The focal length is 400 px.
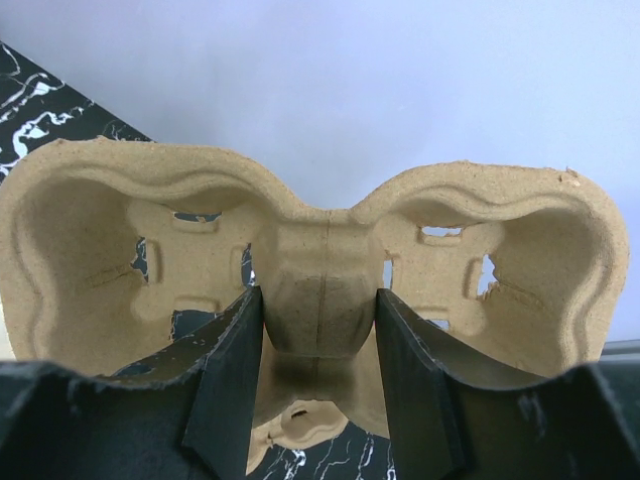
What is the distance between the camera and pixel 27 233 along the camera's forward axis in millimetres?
124

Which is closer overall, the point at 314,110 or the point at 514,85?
the point at 514,85

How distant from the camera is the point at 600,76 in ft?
0.914

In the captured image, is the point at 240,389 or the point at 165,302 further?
the point at 165,302

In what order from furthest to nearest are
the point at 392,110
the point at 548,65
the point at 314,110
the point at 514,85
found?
the point at 314,110
the point at 392,110
the point at 514,85
the point at 548,65

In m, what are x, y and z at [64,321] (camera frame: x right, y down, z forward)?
(-0.089, 0.028, 0.137)

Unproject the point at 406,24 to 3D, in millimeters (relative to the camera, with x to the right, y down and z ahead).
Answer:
(65, -163, 297)

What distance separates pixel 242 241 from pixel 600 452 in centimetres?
14.1

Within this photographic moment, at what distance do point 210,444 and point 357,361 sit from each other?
0.076 metres

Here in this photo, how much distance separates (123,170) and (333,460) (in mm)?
514

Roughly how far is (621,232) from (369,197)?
0.087m

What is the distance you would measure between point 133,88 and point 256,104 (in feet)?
0.531

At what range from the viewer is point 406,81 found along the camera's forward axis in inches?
13.20

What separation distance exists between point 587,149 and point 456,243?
0.814 ft

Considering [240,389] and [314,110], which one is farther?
[314,110]

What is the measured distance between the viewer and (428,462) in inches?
2.84

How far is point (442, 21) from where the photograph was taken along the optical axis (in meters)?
0.286

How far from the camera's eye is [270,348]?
0.143 metres

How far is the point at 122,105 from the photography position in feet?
1.629

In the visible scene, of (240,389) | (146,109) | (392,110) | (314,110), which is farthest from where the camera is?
(146,109)

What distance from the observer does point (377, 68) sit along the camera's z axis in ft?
1.097

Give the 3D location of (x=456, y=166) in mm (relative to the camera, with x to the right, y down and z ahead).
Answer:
(42, -23, 121)

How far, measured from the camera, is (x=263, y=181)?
4.74 inches
